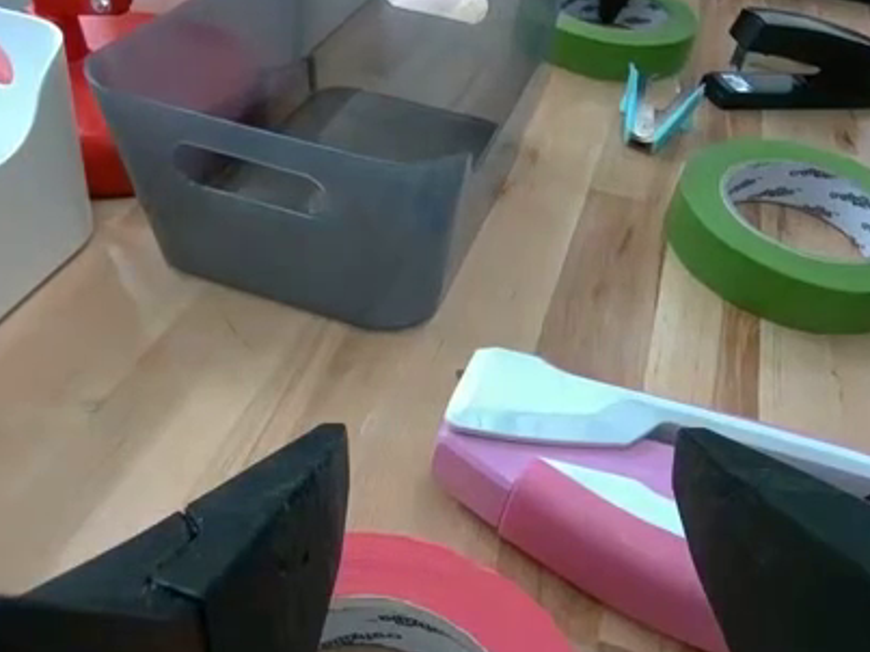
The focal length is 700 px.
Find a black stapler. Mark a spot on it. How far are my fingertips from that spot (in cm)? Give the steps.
Where the fingertips would meet: at (516, 471), depth ≈ 11.0 cm
Black stapler: at (858, 61), depth ≈ 45.0 cm
Ahead = object depth - fingertip depth = 45.0 - 11.0 = 34.0 cm
Right of the fingertips ≈ 25.4 cm
Down from the fingertips ≈ -20.6 cm
Straight-line distance = √(ahead² + right² + down²) = √(34.0² + 25.4² + (-20.6)²) = 47.2 cm
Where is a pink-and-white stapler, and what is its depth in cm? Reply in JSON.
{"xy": [555, 439], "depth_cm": 20.6}
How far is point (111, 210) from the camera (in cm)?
31.5
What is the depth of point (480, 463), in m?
0.204
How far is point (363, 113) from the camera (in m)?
0.393
